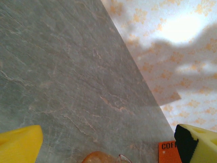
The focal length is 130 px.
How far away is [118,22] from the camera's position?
1.711ft

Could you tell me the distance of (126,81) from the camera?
0.48 metres

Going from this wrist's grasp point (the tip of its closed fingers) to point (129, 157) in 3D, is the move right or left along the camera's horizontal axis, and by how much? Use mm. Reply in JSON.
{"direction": "right", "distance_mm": 62}

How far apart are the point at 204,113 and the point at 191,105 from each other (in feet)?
0.26

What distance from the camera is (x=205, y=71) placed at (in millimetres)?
547

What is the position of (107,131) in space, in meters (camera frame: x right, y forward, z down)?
(0.002, 0.324, 0.121)

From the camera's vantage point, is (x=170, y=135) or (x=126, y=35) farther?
(x=170, y=135)

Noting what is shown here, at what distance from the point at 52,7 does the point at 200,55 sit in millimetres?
535

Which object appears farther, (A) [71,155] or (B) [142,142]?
(B) [142,142]

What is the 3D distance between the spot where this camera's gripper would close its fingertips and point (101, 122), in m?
0.23

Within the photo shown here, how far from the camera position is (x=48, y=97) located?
0.22 m

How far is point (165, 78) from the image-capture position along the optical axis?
623 mm

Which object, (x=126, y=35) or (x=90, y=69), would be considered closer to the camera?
(x=90, y=69)

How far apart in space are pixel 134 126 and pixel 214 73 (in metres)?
0.41

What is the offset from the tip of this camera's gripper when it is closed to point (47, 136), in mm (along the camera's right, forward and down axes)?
(-94, 111, 49)

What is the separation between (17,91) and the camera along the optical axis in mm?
188

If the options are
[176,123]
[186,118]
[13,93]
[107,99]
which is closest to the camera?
[13,93]

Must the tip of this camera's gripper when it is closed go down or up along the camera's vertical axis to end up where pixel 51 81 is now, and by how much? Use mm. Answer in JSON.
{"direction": "up", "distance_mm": 36}

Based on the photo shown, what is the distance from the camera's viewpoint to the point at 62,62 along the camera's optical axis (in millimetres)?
268

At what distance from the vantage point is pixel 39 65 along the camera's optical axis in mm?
226

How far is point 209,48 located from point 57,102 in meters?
0.55

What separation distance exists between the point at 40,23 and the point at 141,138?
0.44m

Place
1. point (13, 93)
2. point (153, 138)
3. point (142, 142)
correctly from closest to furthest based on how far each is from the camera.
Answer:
point (13, 93), point (142, 142), point (153, 138)

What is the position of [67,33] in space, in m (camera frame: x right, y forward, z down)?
(-0.089, 0.300, -0.109)

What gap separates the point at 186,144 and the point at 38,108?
0.20m

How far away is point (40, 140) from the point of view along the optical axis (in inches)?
3.64

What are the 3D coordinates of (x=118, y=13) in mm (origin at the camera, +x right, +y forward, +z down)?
(44, 501, -258)
